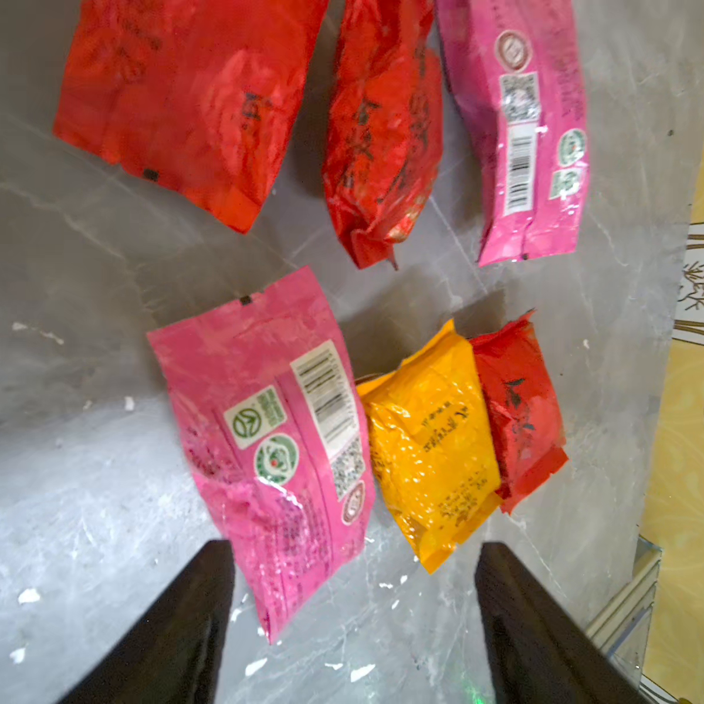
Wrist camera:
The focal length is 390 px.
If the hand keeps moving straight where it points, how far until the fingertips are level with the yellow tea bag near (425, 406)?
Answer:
About 0.069 meters.
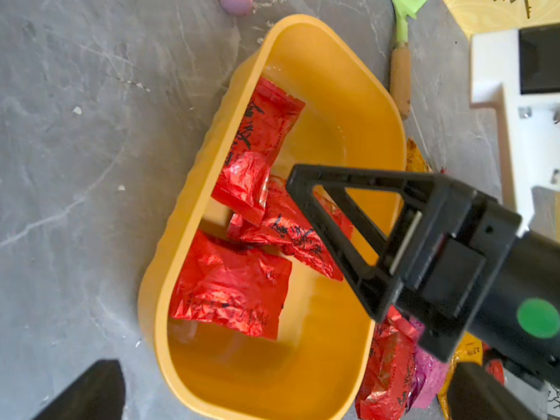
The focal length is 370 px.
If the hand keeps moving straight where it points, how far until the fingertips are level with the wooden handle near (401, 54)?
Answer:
About 0.378 meters.
